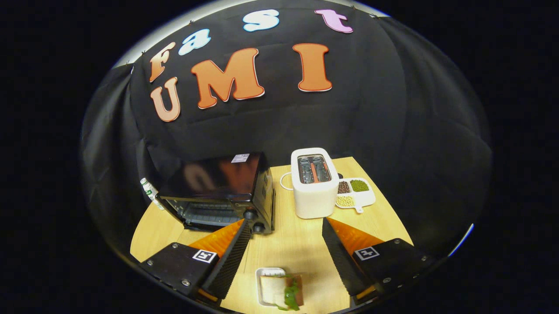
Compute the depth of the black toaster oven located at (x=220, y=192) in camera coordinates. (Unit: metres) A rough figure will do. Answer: 0.28 m
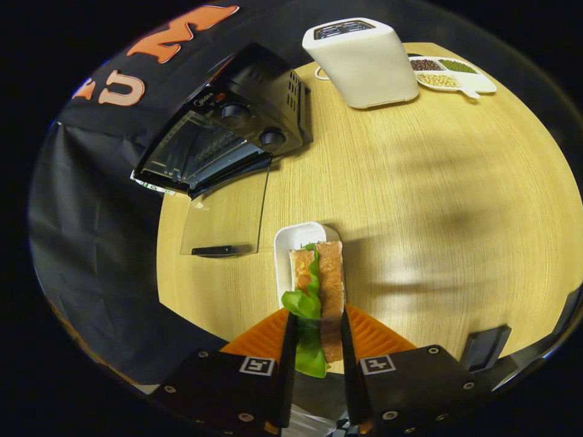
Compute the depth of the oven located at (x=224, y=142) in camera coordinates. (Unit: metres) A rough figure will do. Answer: 0.37 m
